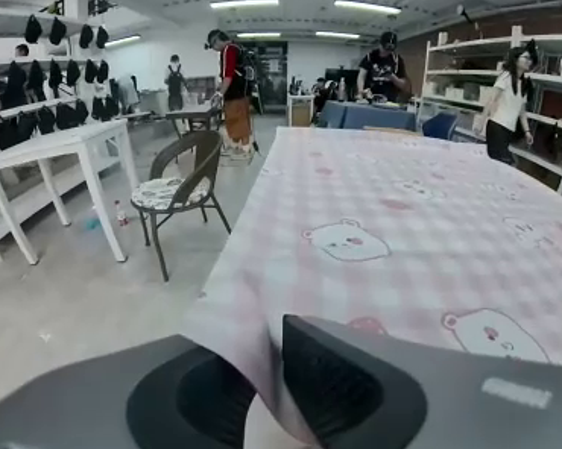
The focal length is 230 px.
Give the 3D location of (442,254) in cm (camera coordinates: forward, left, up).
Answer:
(21.2, -16.7, -3.2)

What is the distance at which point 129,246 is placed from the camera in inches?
52.75

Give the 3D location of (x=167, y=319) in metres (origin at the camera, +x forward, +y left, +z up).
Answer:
(0.960, 0.521, -0.450)

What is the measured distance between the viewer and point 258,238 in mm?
226

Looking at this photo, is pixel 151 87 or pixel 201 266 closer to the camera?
pixel 201 266

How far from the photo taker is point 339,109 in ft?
5.707

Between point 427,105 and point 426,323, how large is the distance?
14.909 feet

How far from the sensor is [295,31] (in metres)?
4.715

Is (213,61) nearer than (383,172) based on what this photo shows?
No

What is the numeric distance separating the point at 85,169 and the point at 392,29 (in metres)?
7.091

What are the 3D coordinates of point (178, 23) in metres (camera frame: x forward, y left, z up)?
(3.919, 2.339, 4.689)

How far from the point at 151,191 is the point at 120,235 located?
0.619 meters

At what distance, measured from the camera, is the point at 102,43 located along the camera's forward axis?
1.717 meters

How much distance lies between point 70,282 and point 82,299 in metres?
0.196

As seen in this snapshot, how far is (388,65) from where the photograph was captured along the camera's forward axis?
196.7cm

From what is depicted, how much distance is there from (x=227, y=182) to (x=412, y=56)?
5.455 m

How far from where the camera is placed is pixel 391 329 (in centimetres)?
15.0

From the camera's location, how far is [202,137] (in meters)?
1.171

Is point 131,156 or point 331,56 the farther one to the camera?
point 331,56

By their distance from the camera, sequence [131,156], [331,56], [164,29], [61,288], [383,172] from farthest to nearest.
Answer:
[331,56], [164,29], [131,156], [61,288], [383,172]

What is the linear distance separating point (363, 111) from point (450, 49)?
2836mm

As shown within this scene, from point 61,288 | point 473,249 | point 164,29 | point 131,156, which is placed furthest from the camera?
point 164,29

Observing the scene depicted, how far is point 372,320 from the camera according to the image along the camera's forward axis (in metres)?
0.154
